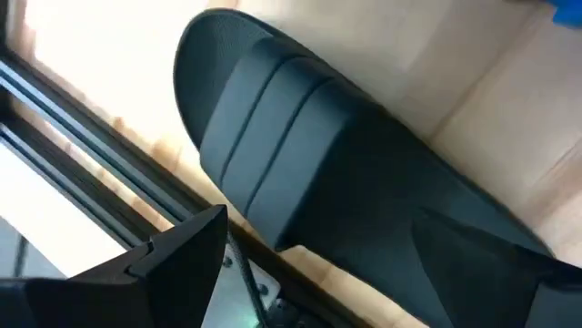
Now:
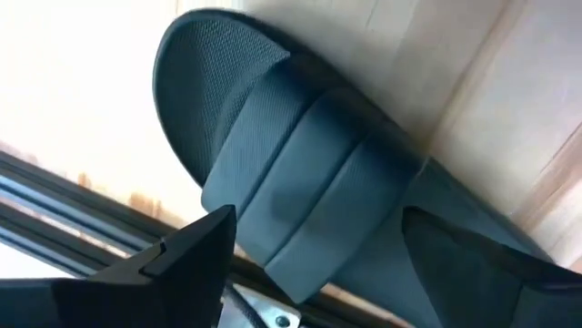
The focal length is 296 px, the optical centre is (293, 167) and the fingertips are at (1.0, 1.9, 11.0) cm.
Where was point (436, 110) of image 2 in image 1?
[441, 117]
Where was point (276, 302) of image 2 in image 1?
[259, 269]
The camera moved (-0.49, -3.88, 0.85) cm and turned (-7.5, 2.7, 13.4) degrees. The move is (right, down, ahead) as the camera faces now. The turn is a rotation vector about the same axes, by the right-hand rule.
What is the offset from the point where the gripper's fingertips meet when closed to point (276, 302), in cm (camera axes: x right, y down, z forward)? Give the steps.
In image 1: (259, 269)
Lens distortion: small
Corrected for the turn = (259, 269) rotated by (7.5, -2.7, -13.4) degrees = (266, 234)
Disparity in y = 234 - 302 = -68 px
Pixels from centre = 234 - 167 = 67 px
Depth = (focal length × move down - pixels from centre × move ahead) / disparity = (296 × (-3.88) - 67 × 0.85) / (-68) = (-1148.48 - 56.95) / (-68) = -1205.43 / (-68) = 17.7 cm
Right of the camera = (x - centre x) × depth / focal length = (276 - 293) × 17.7 / 296 = -1.0 cm
Down from the camera = (y - centre y) × depth / focal length = (302 - 167) × 17.7 / 296 = 8.1 cm
From the fingertips = (right, down, depth) - fingertips = (-1.0, 8.1, 17.7) - (1.0, 1.9, 11.0) = (-2.0, 6.2, 6.7) cm
Would the fingertips close on that exact spot? no
